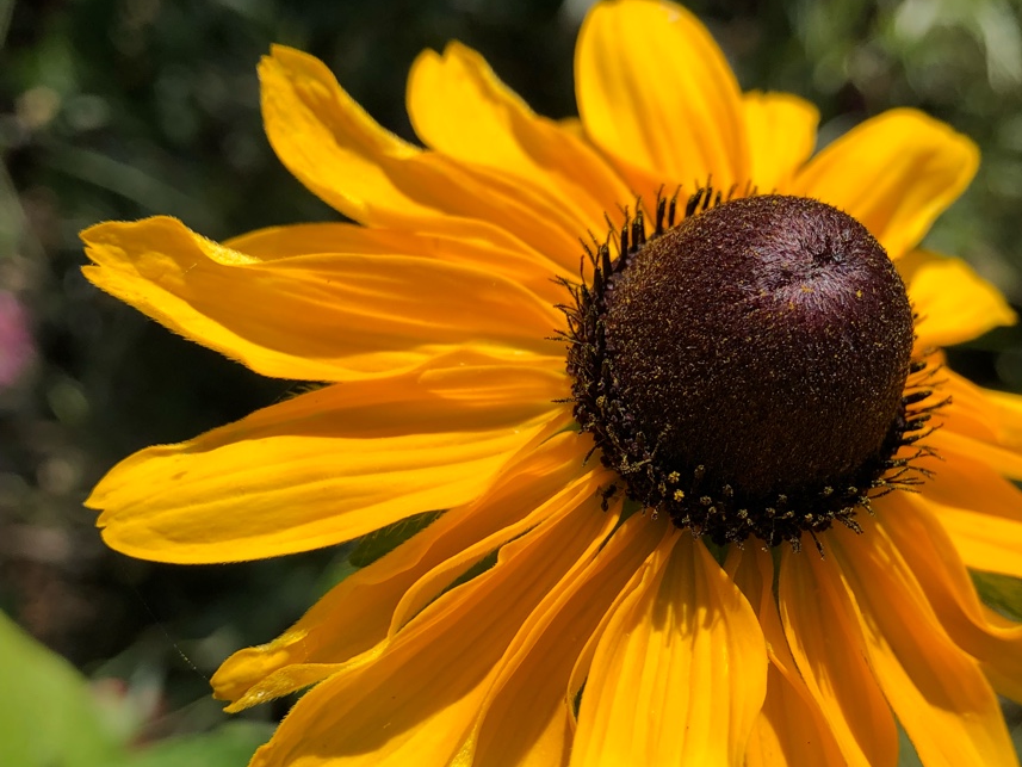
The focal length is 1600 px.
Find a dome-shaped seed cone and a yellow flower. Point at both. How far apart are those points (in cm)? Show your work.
Dome-shaped seed cone: pixel (761, 344), depth ≈ 9.0 cm
Yellow flower: pixel (595, 527), depth ≈ 9.4 cm
Offset across the image ≈ 1.4 cm
Depth offset = 9.4 − 9.0 = 0.4 cm
Straight-line distance = √(offset across the image² + depth offset²) = √(1.4² + 0.4²) = 1.5 cm
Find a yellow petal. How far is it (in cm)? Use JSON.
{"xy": [316, 298], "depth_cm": 9.3}
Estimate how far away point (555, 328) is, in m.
0.100
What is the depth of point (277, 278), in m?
0.092
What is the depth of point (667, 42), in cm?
11.4
